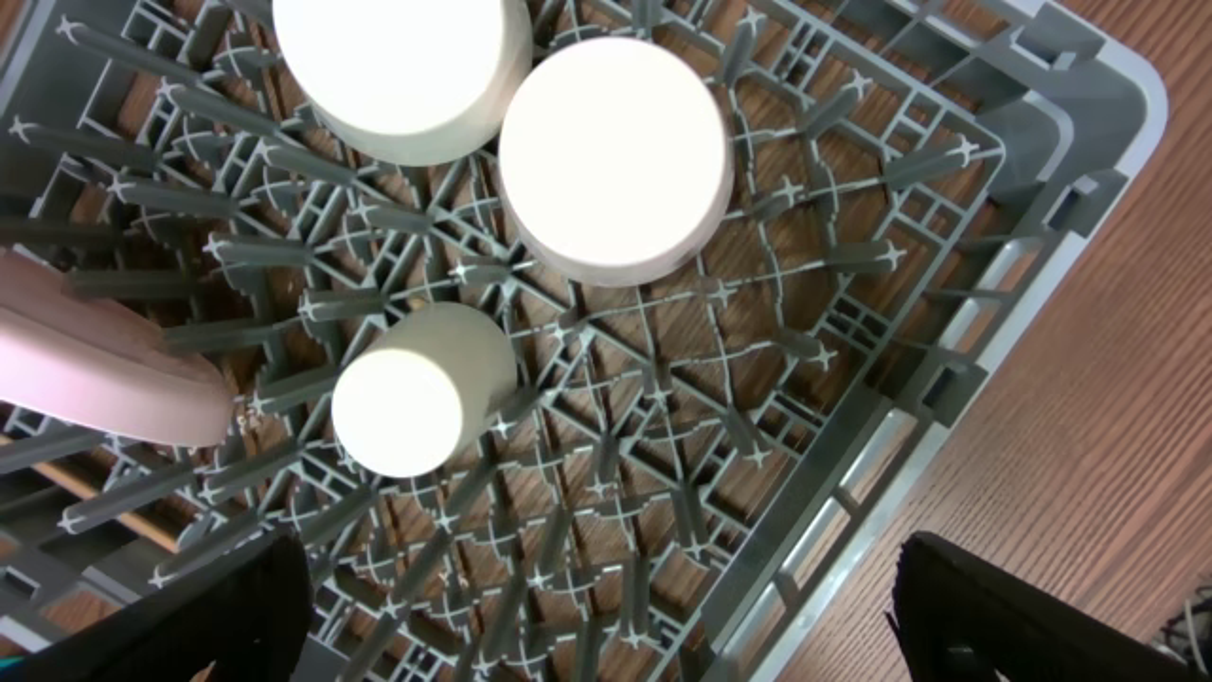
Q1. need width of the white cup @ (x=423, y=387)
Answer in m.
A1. 0.059

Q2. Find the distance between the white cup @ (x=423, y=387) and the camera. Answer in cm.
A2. 25.7

